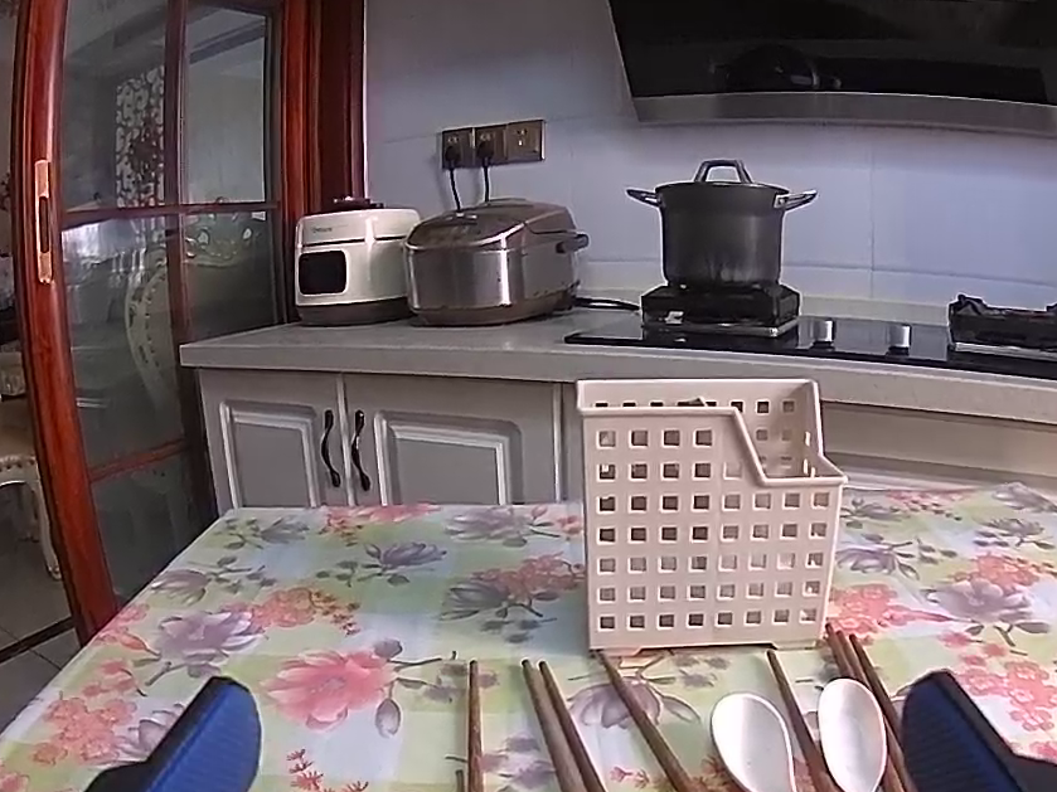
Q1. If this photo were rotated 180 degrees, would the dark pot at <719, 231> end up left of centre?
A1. yes

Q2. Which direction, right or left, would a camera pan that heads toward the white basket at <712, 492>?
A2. right

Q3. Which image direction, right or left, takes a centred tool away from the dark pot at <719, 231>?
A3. left

